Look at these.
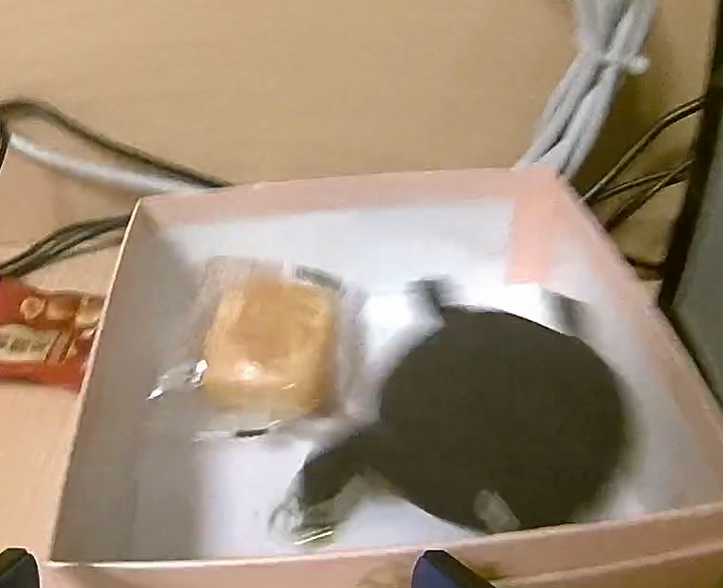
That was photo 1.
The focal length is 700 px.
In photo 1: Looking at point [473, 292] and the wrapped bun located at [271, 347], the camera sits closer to the wrapped bun located at [271, 347].
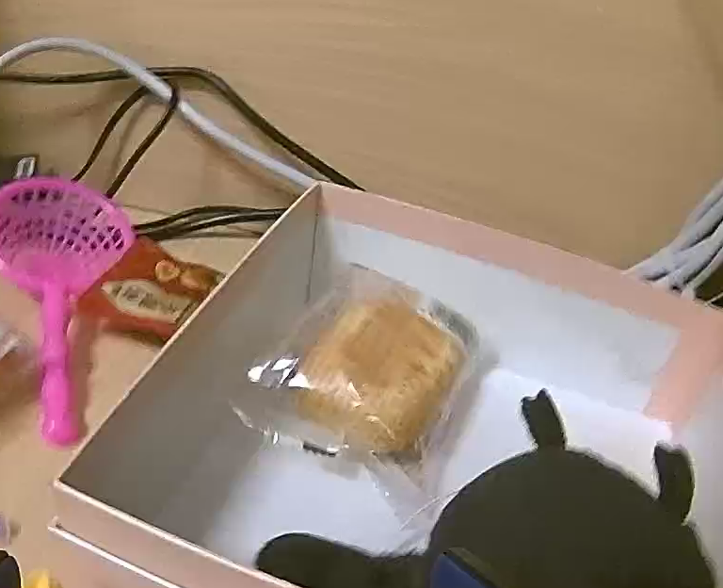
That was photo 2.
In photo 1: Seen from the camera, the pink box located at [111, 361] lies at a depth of 240 millimetres.
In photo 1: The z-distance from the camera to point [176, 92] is 350 millimetres.
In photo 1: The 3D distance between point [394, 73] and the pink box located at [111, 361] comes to 201 millimetres.
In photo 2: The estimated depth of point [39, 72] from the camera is 388 millimetres.
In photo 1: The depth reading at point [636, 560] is 170 millimetres.
